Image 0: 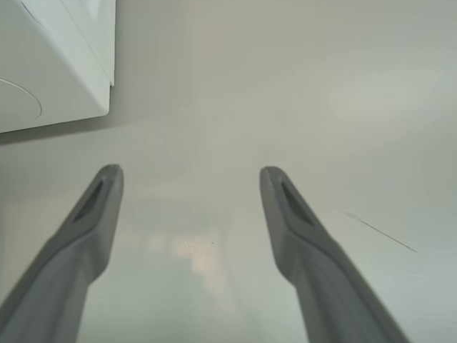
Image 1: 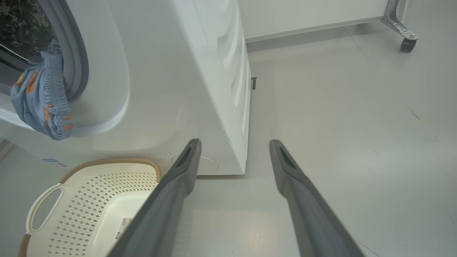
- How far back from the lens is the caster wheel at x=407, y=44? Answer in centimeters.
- 62.1 cm
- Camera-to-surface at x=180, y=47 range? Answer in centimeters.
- 20.3 cm
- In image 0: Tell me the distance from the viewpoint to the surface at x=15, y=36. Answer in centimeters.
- 25.8 cm
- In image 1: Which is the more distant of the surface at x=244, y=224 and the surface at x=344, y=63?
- the surface at x=344, y=63
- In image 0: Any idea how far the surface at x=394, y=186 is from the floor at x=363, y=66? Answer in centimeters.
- 15.1 cm
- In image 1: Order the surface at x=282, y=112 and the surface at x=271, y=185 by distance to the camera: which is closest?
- the surface at x=271, y=185
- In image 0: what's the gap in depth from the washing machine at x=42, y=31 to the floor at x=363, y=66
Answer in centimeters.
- 17.2 cm
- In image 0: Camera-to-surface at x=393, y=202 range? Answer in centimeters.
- 36.4 cm
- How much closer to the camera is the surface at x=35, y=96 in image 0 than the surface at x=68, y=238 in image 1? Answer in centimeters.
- 8.6 cm
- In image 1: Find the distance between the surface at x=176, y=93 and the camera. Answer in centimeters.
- 25.6 cm
